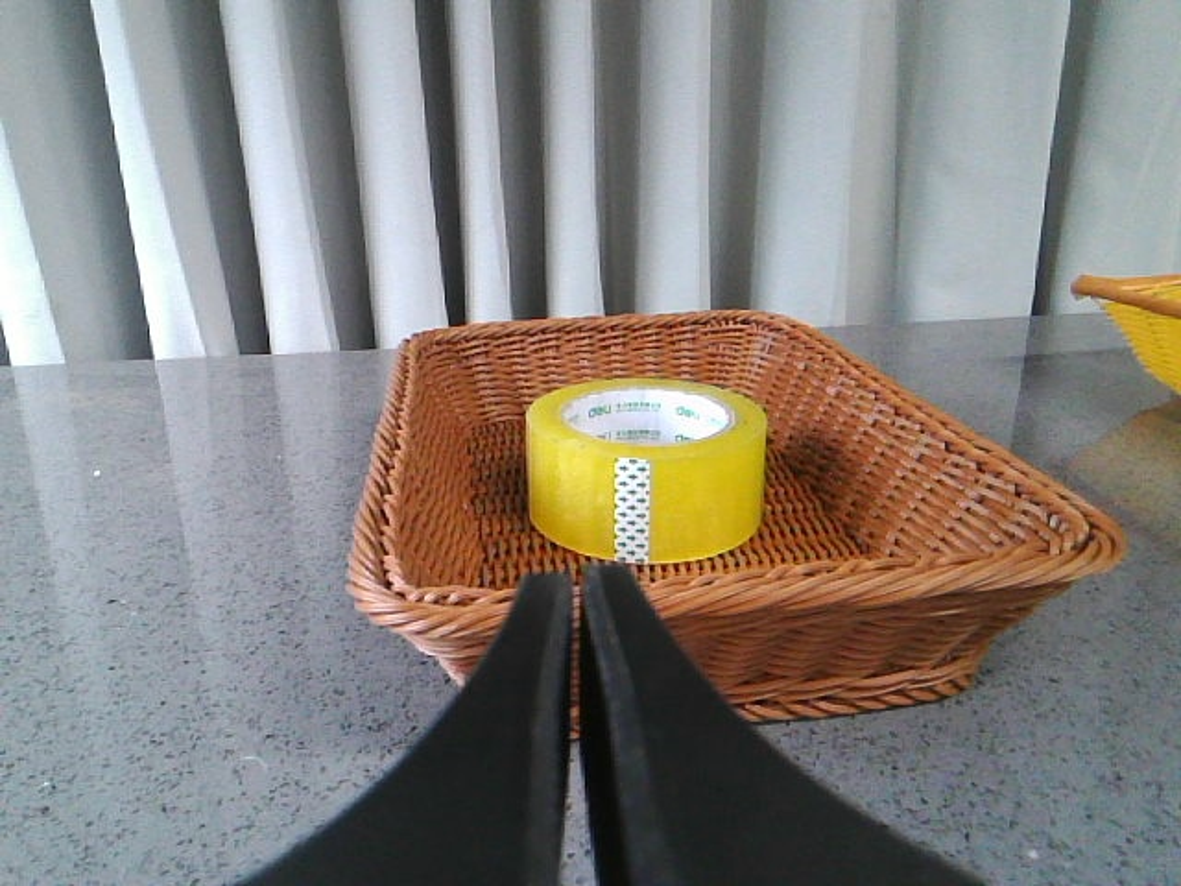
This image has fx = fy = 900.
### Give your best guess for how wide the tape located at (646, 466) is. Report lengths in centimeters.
Probably around 10.2 centimeters.

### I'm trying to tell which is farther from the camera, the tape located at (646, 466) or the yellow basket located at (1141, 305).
It would be the yellow basket.

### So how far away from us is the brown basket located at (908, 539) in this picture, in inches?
Its depth is about 14.6 inches.

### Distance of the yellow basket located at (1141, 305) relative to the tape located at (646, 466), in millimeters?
Approximately 389 millimeters.

